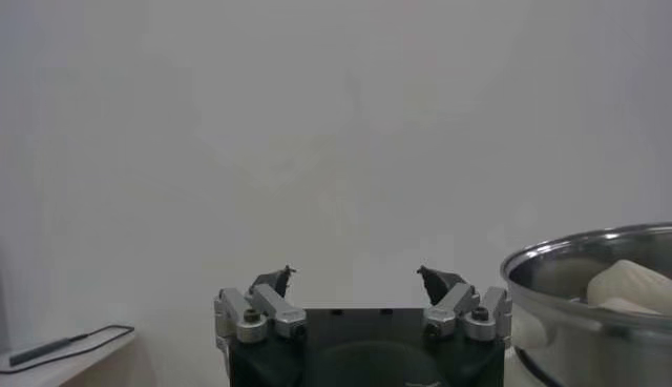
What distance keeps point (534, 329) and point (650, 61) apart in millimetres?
611

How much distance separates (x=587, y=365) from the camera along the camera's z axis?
0.749 ft

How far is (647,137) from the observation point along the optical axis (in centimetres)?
59.9

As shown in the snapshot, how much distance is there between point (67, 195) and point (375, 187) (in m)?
0.586

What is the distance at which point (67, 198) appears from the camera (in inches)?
25.78

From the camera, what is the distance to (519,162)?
61.4cm

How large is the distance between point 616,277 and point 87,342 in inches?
31.32

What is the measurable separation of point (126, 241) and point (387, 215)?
1.636 ft

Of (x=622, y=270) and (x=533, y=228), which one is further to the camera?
(x=533, y=228)

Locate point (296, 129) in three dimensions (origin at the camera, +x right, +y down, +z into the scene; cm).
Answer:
(-7.5, -11.9, 63.2)

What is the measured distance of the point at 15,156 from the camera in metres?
0.653

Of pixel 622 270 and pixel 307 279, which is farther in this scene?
pixel 307 279

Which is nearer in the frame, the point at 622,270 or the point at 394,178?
the point at 622,270

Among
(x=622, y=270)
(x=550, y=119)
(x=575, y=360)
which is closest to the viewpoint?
(x=575, y=360)

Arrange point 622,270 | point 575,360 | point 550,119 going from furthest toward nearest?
point 550,119 > point 622,270 > point 575,360

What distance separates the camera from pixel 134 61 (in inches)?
25.06

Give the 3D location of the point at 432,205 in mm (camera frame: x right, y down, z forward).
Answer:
(171, 19, 626)

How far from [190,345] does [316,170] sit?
1.357ft

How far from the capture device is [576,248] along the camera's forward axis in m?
0.408

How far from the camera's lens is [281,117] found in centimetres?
63.2

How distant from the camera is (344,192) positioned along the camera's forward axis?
633 millimetres

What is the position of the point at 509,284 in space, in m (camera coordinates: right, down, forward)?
(0.149, 0.077, 0.298)

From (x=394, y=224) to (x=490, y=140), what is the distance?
228 millimetres
